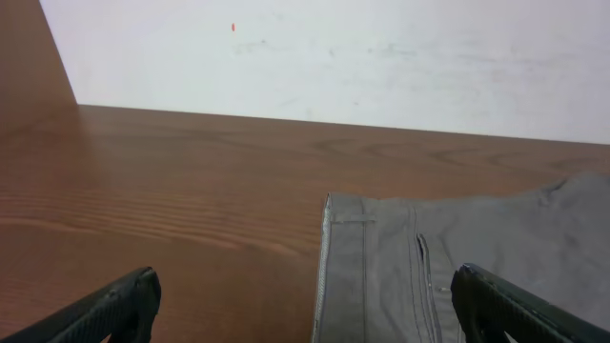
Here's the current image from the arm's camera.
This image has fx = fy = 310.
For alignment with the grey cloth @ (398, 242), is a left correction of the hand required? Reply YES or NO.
NO
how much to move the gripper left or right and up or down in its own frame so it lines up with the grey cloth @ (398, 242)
right 10.2cm, down 14.9cm
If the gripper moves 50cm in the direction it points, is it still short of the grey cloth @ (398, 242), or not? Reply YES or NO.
NO
